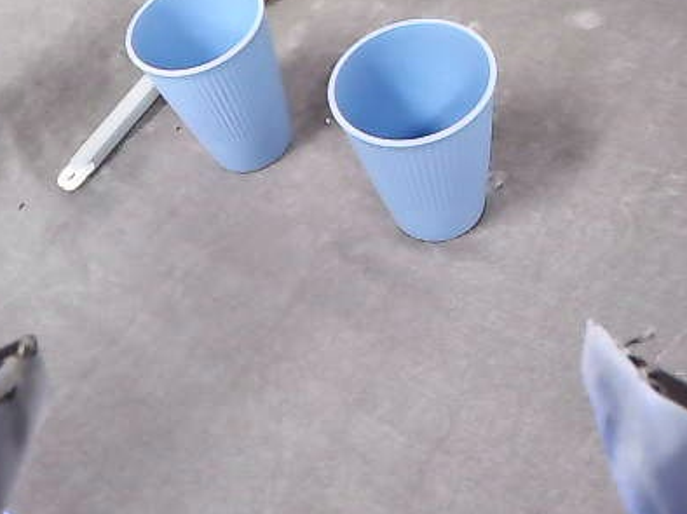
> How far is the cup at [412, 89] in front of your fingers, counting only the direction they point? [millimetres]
About 313 millimetres
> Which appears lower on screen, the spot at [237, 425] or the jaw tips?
The spot at [237, 425]
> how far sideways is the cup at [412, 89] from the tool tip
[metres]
0.050 metres to the right
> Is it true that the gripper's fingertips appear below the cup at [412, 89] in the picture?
Yes
